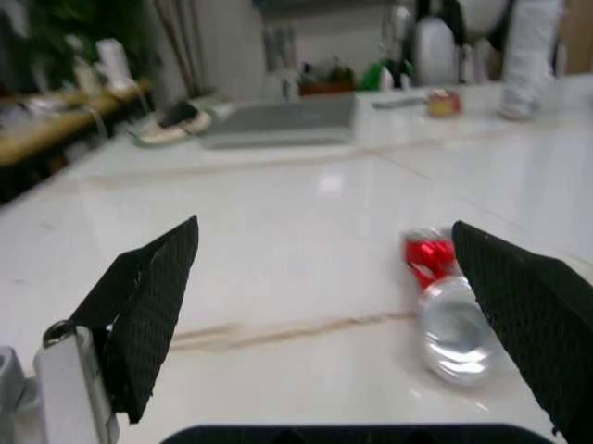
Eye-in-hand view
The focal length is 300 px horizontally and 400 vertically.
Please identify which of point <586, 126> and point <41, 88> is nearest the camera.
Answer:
Point <586, 126>, by the look of it.
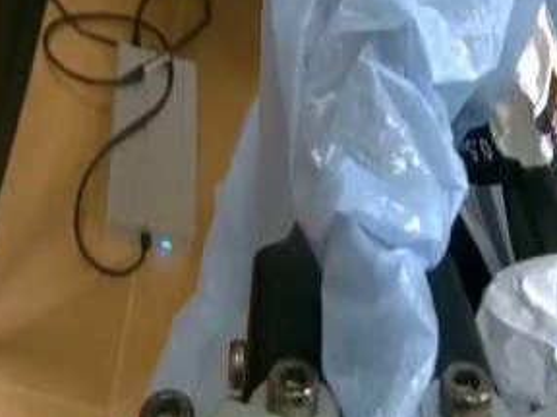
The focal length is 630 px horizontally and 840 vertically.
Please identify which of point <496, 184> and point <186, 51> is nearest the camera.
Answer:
Point <496, 184>, by the look of it.
